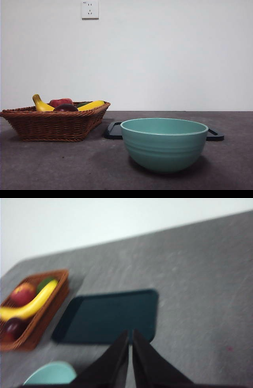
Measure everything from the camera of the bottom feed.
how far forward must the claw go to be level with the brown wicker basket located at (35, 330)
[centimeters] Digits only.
28

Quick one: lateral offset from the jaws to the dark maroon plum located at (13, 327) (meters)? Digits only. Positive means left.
0.29

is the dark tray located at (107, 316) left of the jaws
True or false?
True.

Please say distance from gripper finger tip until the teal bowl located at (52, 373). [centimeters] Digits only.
30

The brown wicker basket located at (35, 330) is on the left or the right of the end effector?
left

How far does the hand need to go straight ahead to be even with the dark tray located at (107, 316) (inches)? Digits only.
12

